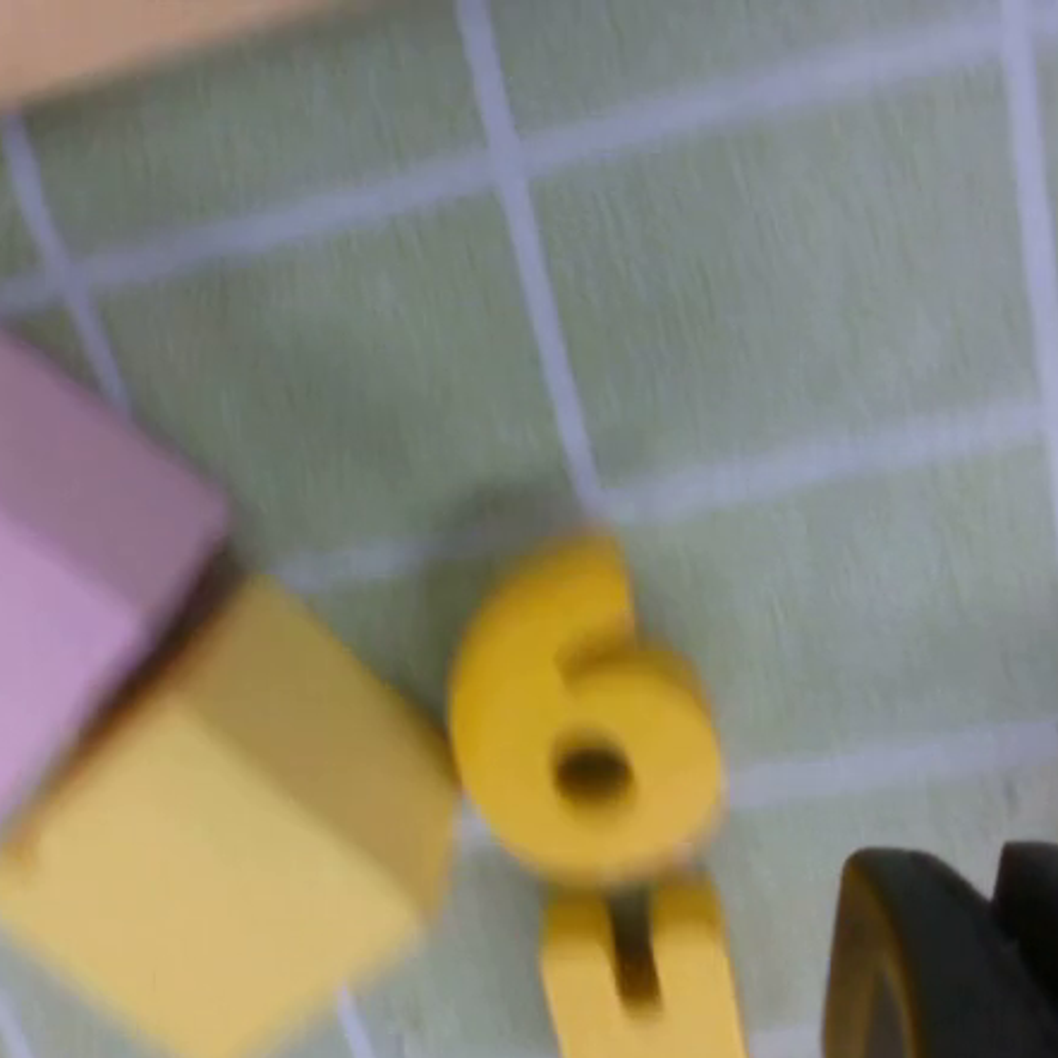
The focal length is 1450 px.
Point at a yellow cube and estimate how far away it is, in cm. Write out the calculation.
Location: (238, 855)
Edges: (108, 727), (372, 971)
Apparent size = sqrt((372 - 108)**2 + (971 - 727)**2) = 359 px
Physical size ~ 3.8 cm
Depth = focal length * physical size / apparent size = 1450 * 3.8 / 359 = 15.3 cm
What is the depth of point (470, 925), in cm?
19.8
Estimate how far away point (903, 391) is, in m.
0.17
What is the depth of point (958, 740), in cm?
18.0
